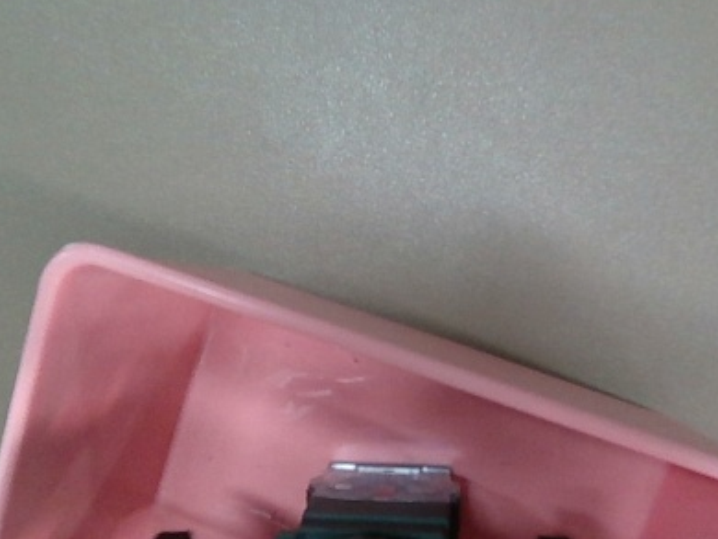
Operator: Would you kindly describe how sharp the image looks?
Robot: Slightly soft and grainy
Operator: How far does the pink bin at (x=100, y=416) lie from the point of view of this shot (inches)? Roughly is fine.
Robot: 6
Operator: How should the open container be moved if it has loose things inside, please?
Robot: Keep it level and upright
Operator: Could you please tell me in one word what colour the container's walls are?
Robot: Pink
